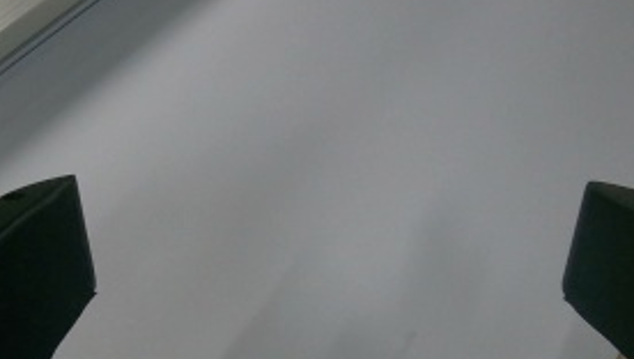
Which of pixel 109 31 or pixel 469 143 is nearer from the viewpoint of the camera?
pixel 469 143

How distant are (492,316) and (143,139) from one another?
0.13m

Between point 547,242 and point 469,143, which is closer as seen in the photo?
point 547,242

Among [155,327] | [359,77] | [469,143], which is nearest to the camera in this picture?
[155,327]

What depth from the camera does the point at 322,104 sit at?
186mm

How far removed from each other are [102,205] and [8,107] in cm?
6.9

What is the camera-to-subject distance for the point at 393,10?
214 millimetres

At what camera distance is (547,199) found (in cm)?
15.9

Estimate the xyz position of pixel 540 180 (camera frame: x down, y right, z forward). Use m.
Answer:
(0.001, 0.072, 0.163)

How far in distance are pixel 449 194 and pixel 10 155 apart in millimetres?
158

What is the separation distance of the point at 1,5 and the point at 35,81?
0.04 m

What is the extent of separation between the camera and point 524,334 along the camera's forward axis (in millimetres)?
135

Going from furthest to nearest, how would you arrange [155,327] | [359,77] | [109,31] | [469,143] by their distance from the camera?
[109,31] > [359,77] > [469,143] > [155,327]

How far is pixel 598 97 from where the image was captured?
0.18 m

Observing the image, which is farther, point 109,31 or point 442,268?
point 109,31

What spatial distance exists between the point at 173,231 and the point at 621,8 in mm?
194

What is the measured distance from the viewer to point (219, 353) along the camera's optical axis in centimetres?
13.6

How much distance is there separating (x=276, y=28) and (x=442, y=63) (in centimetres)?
6.9

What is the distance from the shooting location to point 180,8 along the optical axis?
22.2 cm

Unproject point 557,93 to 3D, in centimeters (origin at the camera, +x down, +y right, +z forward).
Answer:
(-3.1, 8.6, 18.4)

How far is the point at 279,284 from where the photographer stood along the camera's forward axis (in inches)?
5.77

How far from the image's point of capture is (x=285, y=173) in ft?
0.56

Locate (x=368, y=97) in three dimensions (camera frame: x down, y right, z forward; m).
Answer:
(-0.030, 0.019, 0.187)
